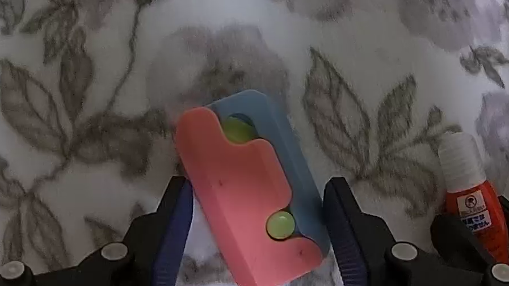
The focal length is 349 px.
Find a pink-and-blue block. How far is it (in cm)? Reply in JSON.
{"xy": [250, 195], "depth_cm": 11.4}
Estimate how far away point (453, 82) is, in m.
0.152
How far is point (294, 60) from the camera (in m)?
0.148
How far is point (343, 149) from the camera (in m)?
0.141
